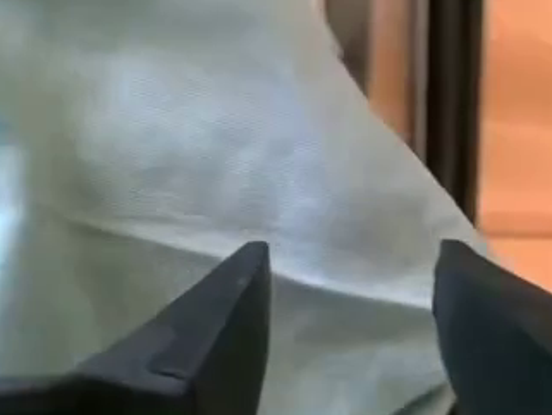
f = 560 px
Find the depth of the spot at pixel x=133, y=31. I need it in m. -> 0.18 m
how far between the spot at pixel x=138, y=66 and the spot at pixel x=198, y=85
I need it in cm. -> 2 cm
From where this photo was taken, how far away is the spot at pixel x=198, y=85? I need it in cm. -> 18 cm
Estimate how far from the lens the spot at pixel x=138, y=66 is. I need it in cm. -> 18 cm
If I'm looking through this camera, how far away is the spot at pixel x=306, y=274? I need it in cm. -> 19 cm
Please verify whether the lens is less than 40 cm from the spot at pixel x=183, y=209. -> Yes
